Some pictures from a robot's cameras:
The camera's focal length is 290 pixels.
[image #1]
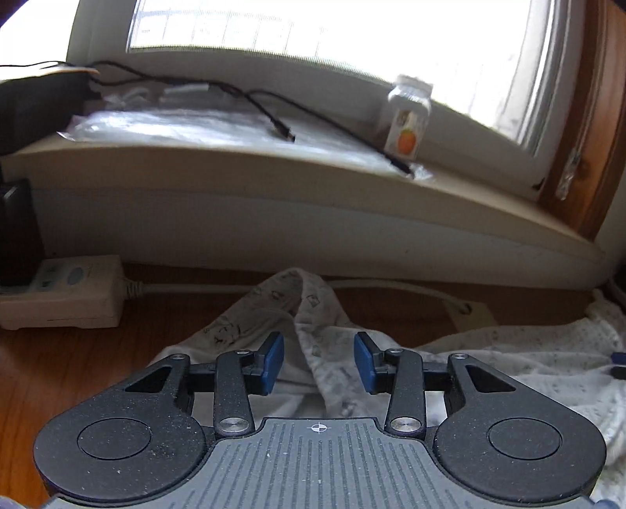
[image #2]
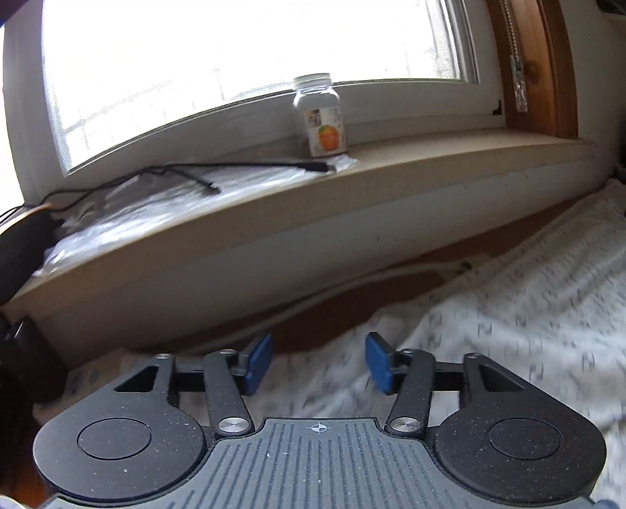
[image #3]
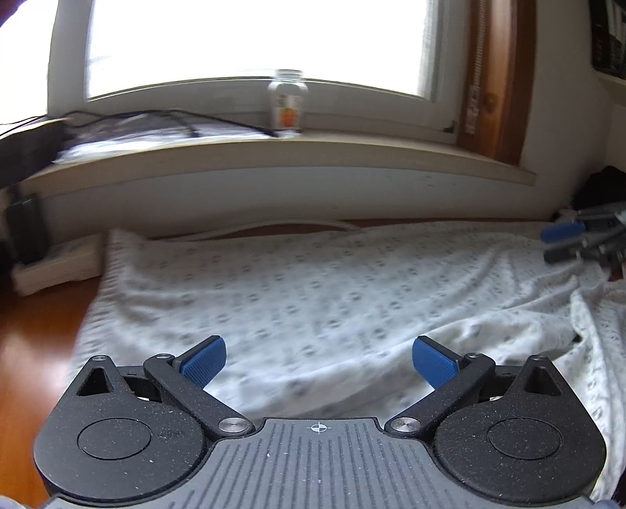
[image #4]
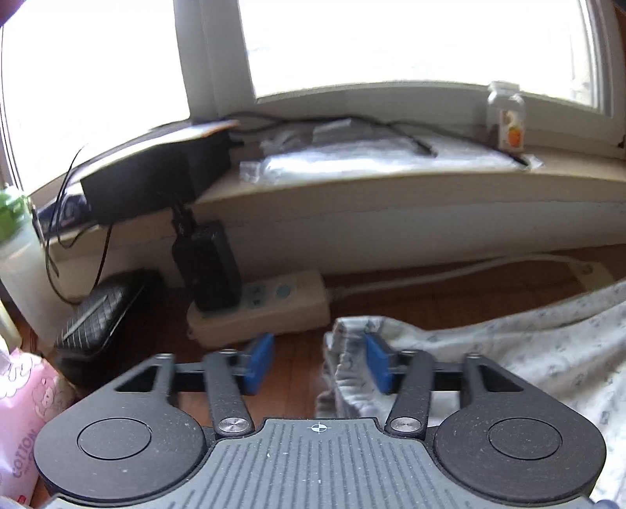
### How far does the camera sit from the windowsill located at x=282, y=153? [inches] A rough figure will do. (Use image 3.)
Close to 11 inches.

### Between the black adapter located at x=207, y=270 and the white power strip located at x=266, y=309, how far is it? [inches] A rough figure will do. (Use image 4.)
Approximately 2 inches.

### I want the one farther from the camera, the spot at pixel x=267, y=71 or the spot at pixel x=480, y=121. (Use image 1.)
Looks like the spot at pixel x=480, y=121.

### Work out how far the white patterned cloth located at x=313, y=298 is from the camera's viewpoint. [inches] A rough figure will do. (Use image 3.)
10 inches from the camera.

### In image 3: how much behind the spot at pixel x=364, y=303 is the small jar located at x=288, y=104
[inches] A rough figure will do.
Something like 3 inches.

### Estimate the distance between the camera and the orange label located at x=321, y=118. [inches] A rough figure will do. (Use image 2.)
That's 10 inches.

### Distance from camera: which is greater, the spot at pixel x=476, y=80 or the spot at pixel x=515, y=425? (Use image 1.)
It's the spot at pixel x=476, y=80.

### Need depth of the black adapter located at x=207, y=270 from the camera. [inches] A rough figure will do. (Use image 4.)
Its depth is about 9 inches.

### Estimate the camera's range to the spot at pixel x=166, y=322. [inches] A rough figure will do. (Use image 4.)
Depth: 11 inches.

